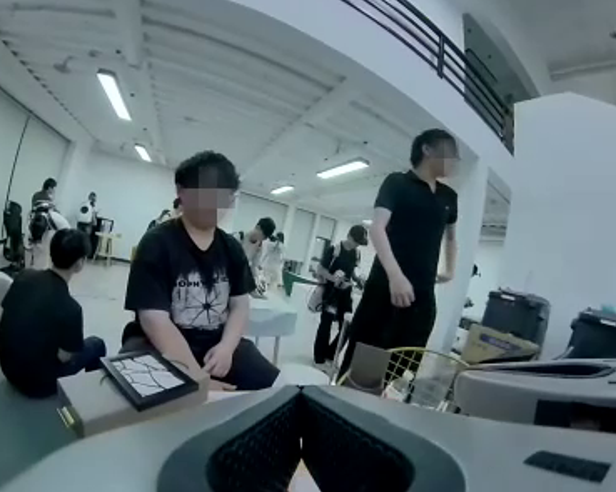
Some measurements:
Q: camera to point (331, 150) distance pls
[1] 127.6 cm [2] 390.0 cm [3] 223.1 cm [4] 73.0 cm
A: 2
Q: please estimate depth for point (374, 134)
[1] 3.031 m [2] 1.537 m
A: 1
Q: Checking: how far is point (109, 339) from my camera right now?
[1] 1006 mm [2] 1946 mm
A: 2
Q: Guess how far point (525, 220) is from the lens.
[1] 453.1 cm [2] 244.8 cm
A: 2
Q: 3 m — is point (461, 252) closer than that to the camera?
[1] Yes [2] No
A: 1
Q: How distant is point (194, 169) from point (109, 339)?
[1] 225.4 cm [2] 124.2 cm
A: 1
